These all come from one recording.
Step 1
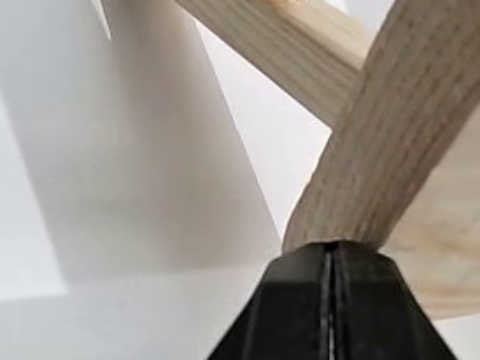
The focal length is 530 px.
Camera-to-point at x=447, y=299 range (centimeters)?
11.6
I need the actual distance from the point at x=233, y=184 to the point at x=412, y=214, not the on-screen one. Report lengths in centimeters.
12.9
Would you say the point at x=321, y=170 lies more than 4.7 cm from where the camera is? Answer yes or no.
yes
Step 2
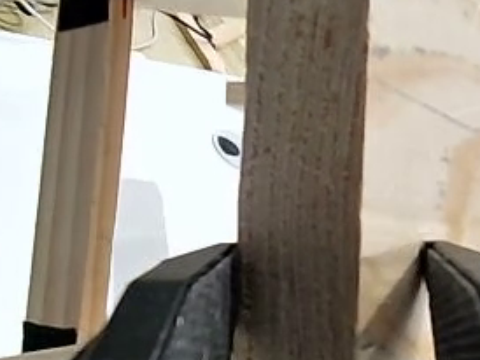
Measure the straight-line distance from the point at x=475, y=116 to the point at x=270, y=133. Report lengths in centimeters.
5.3
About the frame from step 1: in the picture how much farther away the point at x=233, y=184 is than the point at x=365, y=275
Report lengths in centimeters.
13.5
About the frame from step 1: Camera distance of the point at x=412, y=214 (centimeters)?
8.6
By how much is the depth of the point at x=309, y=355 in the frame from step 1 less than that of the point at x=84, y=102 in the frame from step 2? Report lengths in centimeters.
12.2
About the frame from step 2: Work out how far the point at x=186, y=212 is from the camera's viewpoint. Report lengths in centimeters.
46.0
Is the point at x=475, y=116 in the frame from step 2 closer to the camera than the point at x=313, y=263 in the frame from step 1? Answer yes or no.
no
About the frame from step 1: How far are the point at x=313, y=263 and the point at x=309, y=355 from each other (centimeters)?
2.1
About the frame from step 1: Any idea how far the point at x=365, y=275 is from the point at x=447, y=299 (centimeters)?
5.2
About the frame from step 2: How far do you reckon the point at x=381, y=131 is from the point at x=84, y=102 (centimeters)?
12.2
